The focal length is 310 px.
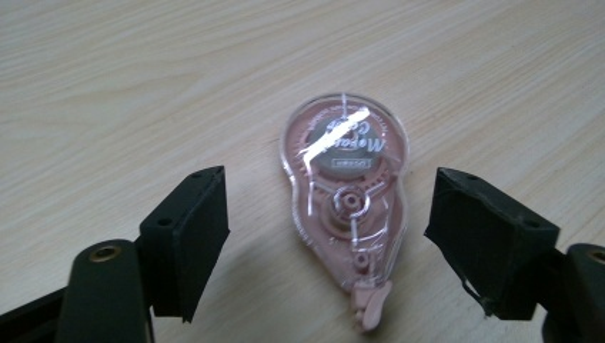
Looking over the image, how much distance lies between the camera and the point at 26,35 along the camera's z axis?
180 mm

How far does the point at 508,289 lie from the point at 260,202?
8.5 cm

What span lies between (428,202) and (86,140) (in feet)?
0.499

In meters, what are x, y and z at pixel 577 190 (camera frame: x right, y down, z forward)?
(0.114, 0.008, 0.127)

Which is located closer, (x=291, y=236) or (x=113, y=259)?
(x=113, y=259)

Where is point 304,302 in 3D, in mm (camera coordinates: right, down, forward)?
(1, 44, 104)

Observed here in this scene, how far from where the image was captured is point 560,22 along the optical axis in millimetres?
189

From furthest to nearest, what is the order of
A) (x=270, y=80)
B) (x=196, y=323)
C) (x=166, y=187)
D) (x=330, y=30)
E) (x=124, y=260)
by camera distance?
(x=330, y=30)
(x=270, y=80)
(x=166, y=187)
(x=196, y=323)
(x=124, y=260)

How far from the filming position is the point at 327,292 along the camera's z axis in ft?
0.348

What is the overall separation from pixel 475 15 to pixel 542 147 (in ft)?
0.336

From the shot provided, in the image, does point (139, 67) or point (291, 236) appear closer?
point (291, 236)

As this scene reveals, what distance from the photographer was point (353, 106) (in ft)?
0.469

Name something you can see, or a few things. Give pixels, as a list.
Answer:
- clear pink correction-tape dispenser [346, 207]

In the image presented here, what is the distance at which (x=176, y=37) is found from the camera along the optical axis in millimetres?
179

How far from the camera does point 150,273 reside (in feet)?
0.215

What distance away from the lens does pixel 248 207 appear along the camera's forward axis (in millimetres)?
122

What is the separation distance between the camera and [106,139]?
0.460 ft

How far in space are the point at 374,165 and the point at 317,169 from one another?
0.076 feet
